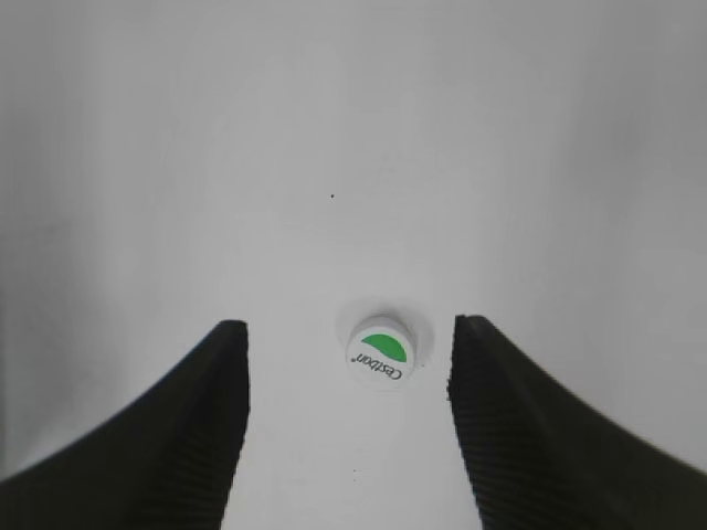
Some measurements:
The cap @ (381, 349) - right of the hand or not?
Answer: Yes
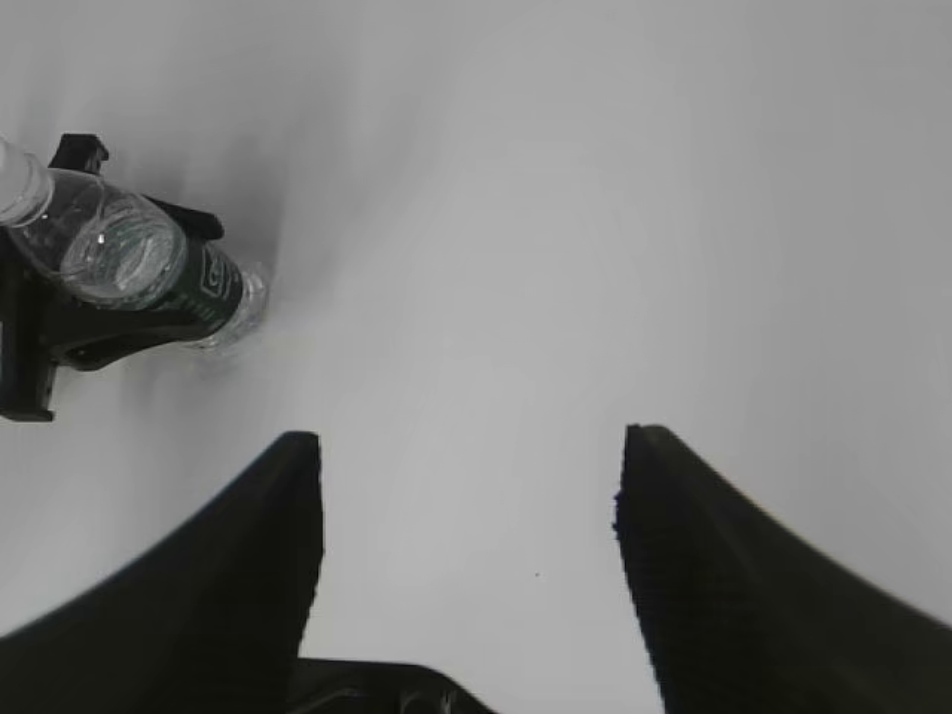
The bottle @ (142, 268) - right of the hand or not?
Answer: No
